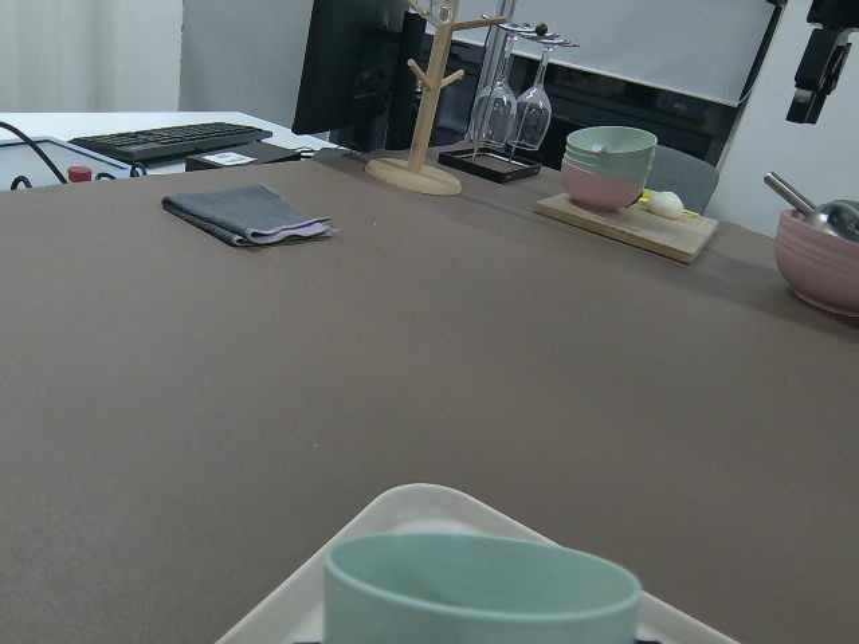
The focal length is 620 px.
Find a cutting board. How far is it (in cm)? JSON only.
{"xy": [678, 240], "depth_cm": 90.5}
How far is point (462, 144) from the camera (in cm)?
132.2
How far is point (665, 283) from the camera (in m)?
0.75
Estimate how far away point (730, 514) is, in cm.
36.0
